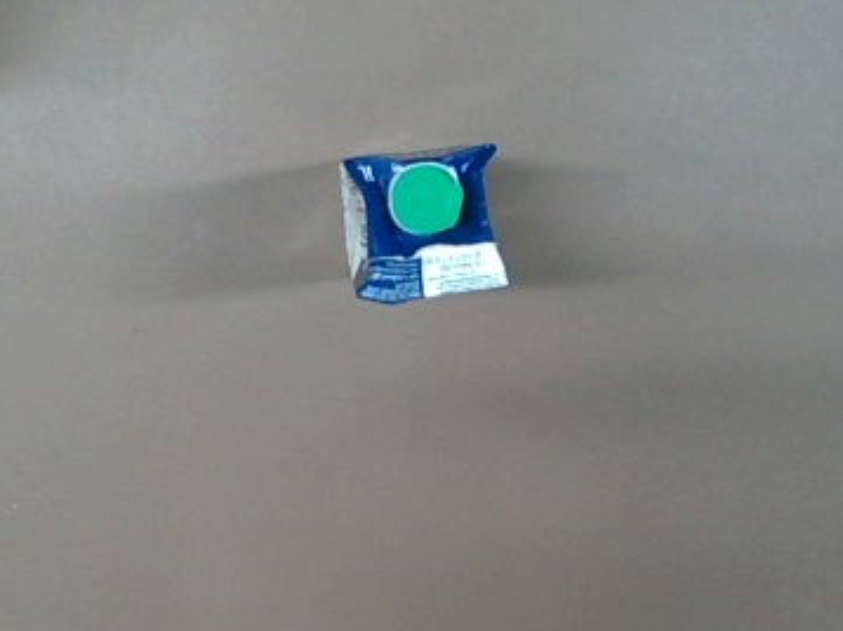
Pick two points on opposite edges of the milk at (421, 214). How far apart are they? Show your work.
Actual span ~ 6.5 cm
Endpoints: (416, 155), (430, 298)
Span in pixels = sqrt((430 - 416)**2 + (298 - 155)**2) = 144 px
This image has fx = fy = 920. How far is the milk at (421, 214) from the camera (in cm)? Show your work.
Distance = focal length * actual span / span in pixels = 920 * 6.5 / 144 = 41.5 cm
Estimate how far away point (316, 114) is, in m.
0.599
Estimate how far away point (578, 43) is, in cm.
59.1
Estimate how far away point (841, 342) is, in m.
0.629
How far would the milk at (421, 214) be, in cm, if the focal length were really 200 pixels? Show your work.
Distance = focal length * actual span / span in pixels = 200 * 6.5 / 144 = 9.0 cm
